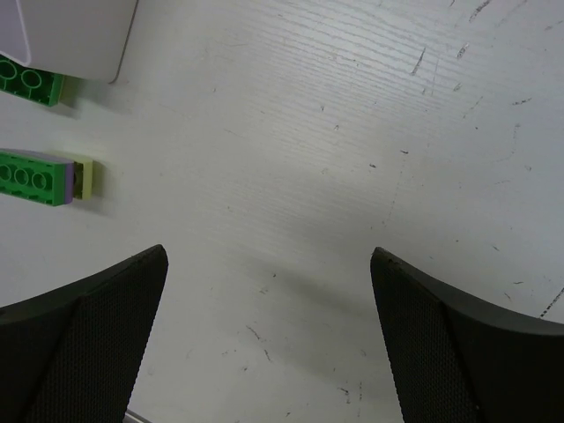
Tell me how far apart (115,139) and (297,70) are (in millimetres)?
161

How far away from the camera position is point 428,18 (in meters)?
0.208

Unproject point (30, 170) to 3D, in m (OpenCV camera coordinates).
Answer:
(-0.189, -0.035, 0.256)

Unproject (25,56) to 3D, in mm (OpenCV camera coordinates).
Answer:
(-160, -100, 213)

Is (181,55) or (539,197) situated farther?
(181,55)

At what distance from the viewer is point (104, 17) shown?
0.237m

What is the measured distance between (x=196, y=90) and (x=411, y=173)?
16.6cm

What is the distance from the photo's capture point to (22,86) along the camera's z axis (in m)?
0.263

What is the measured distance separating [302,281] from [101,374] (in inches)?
7.03

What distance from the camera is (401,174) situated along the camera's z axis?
0.752 ft

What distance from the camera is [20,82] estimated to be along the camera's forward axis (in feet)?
0.858

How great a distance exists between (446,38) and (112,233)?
295 mm

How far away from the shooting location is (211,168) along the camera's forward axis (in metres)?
0.266

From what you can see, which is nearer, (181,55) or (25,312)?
(25,312)

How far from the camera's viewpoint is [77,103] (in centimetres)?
28.9

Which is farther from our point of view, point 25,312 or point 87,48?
point 87,48

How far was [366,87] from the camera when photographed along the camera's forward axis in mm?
225

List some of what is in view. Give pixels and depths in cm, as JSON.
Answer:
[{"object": "green brick", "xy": [34, 176], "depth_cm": 25.3}]
